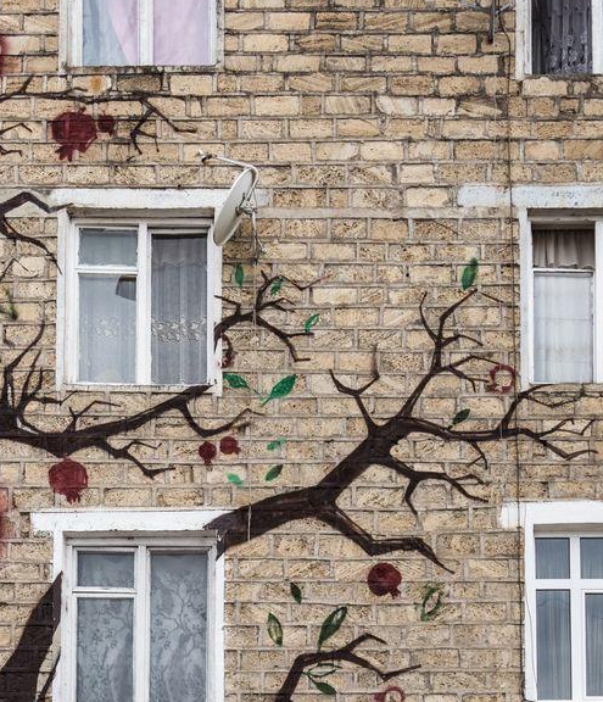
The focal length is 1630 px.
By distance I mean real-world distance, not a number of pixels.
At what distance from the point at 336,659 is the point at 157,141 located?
390 centimetres

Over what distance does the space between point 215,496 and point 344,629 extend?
4.18 ft

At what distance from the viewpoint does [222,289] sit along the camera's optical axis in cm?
1166

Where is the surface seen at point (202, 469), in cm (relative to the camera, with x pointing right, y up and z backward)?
(-69, -83, -1134)

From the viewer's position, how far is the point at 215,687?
11.1m

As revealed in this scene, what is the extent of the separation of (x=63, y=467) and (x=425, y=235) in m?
3.05

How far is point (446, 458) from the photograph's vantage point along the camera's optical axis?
37.4 ft

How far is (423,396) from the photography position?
11.5m

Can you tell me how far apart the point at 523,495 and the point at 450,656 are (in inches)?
48.3

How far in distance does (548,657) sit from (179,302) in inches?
143

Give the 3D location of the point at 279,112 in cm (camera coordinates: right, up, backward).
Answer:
(-16, 172, -1186)

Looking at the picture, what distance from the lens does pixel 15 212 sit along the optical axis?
11.7 m

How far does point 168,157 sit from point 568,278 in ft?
9.93

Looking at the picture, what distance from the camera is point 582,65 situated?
40.3 feet

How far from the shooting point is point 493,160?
11854 millimetres

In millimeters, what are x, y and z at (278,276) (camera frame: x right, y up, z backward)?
(-165, 532, -11651)

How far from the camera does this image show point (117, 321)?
1179 centimetres

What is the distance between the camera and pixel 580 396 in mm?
11517
